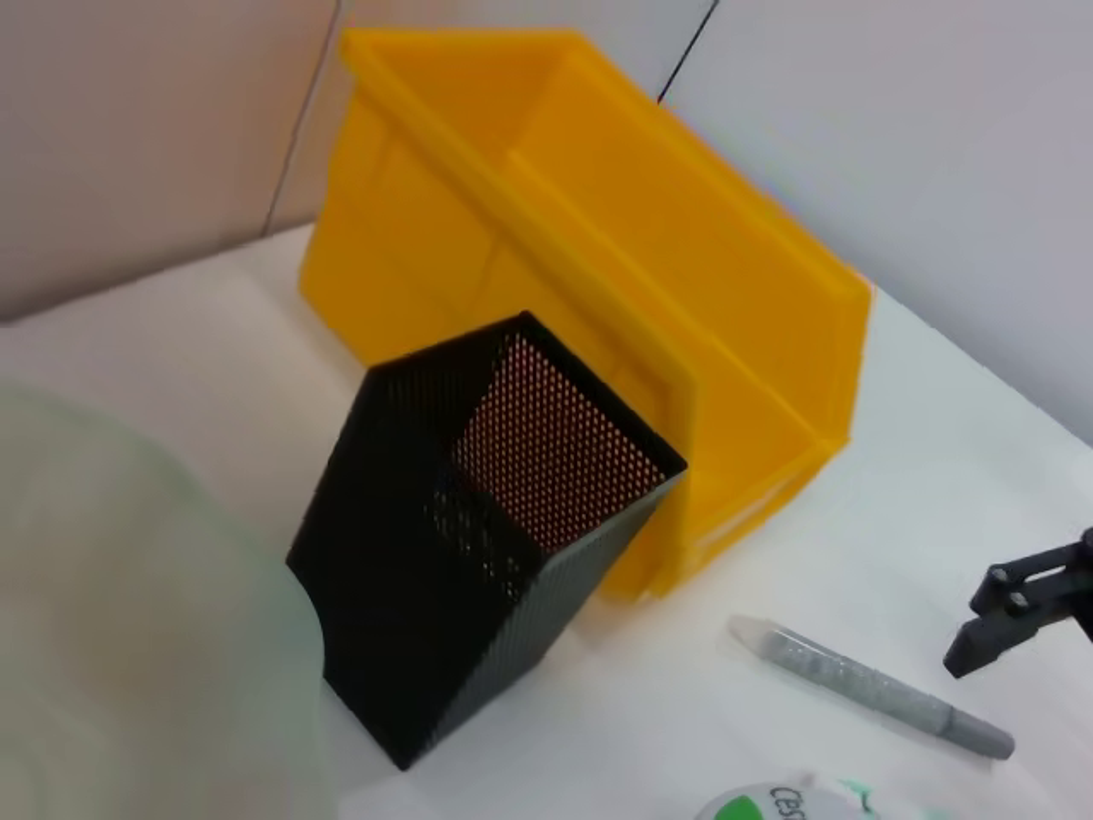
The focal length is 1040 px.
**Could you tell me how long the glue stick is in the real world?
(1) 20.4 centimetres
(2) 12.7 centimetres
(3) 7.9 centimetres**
2

